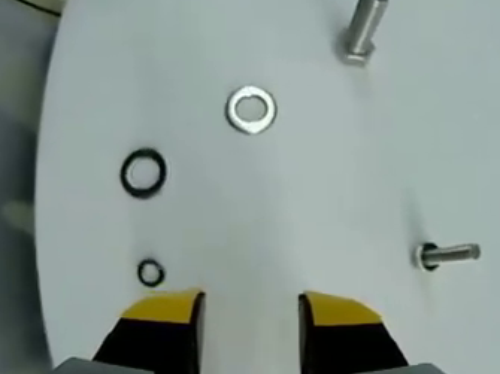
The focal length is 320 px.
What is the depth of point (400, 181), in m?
0.199
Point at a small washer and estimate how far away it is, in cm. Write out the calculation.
Pixel: (145, 154)
Opposite edges: (126, 190), (161, 155)
Size in the image = sqrt((161 - 126)**2 + (190 - 155)**2) = 49 px
Real size ~ 3.3 cm
Depth = focal length * real size / size in the image = 320 * 3.3 / 49 = 21.6 cm
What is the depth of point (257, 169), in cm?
20.5
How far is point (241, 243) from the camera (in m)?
0.190
